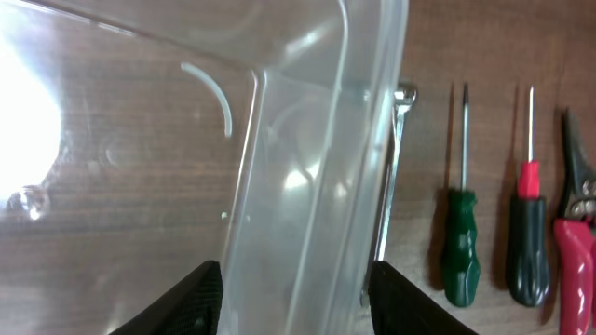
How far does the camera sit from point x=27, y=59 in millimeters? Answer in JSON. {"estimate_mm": 124}
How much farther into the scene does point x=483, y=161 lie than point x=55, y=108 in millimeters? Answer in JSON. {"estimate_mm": 68}
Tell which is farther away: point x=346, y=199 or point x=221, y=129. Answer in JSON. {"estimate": "point x=346, y=199"}
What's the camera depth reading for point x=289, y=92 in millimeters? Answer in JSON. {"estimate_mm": 156}
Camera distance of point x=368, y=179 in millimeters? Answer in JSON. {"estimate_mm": 174}
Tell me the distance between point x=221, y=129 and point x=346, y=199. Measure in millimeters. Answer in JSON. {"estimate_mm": 78}
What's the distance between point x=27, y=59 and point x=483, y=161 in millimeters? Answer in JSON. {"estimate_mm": 248}
